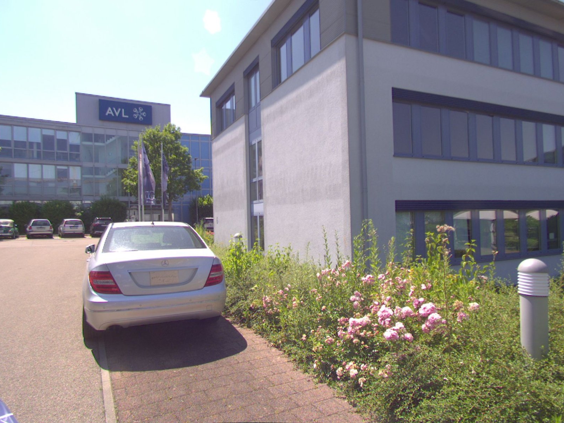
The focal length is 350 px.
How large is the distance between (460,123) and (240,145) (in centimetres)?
934

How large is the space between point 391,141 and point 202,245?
24.5ft

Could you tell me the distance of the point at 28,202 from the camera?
33119mm

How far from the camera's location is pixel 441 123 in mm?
11540

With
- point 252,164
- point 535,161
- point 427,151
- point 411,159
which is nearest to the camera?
point 411,159

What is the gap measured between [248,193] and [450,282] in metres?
9.01

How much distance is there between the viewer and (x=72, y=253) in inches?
619

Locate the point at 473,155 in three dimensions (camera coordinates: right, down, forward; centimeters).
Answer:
(631, -180, 1212)

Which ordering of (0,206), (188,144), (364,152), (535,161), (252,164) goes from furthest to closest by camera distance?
(188,144) → (0,206) → (252,164) → (535,161) → (364,152)

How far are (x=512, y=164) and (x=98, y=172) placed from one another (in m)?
42.8

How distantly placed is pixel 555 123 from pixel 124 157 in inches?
1646

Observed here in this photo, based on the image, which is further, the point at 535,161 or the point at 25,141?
the point at 25,141

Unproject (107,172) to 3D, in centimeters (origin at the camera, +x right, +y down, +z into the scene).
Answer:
(-2014, -432, 3922)

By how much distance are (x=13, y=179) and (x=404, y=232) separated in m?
37.2

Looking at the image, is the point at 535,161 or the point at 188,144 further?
the point at 188,144

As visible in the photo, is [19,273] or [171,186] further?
[171,186]

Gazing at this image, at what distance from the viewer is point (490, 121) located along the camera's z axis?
41.6 feet

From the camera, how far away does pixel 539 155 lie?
13.8 m

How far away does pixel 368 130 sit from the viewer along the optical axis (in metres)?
9.93

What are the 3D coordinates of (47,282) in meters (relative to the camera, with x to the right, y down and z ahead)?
(-5.78, 1.71, 8.25)

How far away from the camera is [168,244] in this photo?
4.36 meters

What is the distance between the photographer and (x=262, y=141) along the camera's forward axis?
48.0 feet

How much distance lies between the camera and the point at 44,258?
14.0 metres
